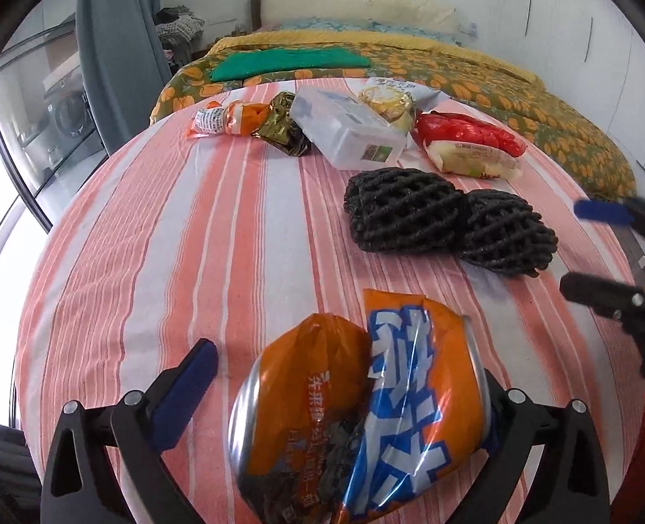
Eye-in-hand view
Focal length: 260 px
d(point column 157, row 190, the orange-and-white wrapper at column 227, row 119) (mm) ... 94
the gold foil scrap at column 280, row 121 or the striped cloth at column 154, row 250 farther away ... gold foil scrap
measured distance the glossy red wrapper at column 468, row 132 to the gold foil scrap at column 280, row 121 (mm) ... 172
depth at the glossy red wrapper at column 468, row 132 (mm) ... 194
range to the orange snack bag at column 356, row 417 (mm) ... 70
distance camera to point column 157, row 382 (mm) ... 71
